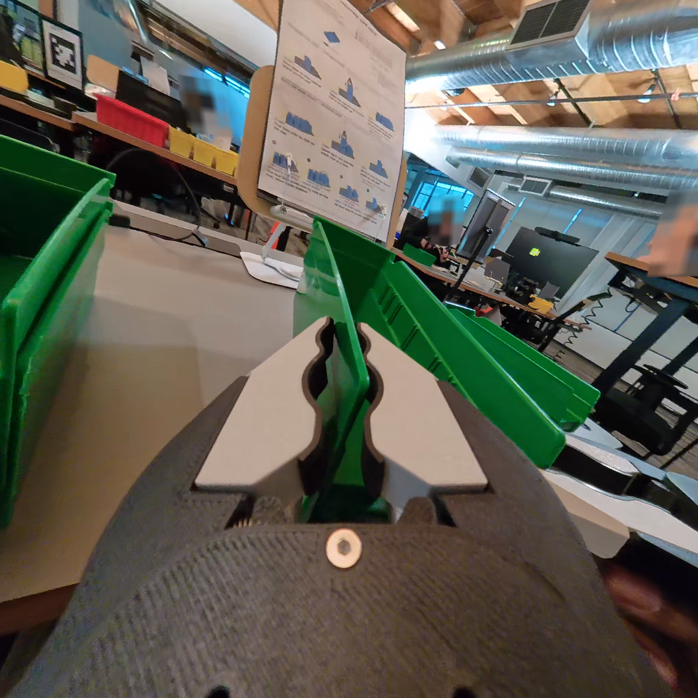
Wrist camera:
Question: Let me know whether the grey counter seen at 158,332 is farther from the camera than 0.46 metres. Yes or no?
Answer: no

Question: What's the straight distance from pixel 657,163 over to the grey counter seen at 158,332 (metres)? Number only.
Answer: 6.004

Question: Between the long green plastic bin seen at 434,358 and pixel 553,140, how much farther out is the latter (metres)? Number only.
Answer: 4.434

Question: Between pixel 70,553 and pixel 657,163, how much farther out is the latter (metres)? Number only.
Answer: 3.683

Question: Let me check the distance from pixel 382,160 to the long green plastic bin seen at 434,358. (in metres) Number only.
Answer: 0.555

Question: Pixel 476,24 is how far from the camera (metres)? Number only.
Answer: 3.882

